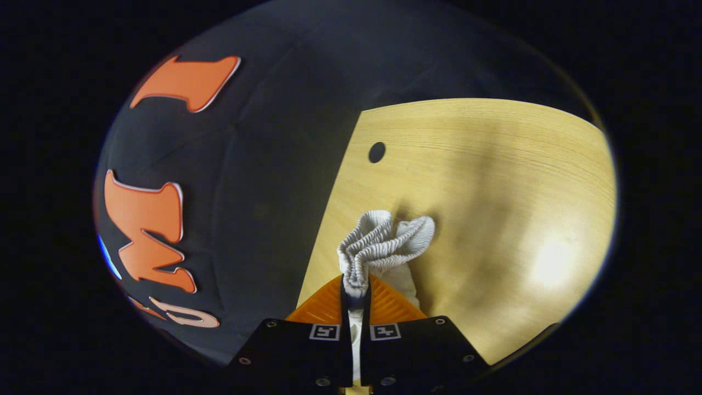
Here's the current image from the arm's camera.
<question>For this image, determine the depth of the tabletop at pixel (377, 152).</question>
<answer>about 39.9cm</answer>
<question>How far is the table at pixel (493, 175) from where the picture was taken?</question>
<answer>about 18.2cm</answer>
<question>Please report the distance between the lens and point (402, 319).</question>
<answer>about 7.1cm</answer>
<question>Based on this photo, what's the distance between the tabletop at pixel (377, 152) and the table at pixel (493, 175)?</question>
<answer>about 27.3cm</answer>
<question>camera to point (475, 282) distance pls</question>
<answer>about 16.5cm</answer>
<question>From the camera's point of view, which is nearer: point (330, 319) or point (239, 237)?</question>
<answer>point (330, 319)</answer>
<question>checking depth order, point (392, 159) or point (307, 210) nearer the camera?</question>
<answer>point (392, 159)</answer>
